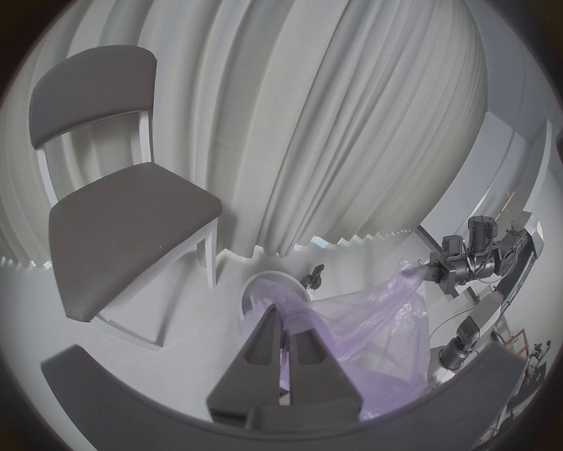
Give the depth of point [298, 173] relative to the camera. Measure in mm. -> 531
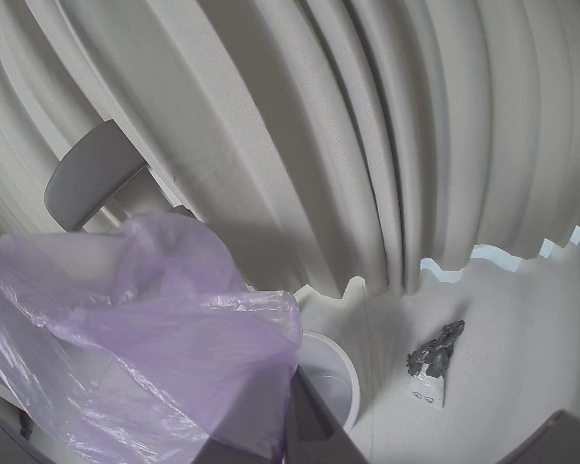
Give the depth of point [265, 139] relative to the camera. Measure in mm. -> 344
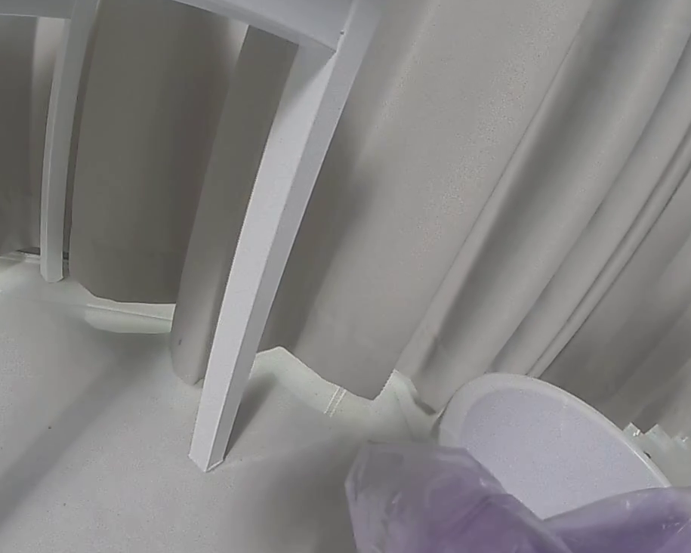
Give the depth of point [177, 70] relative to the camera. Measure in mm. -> 367
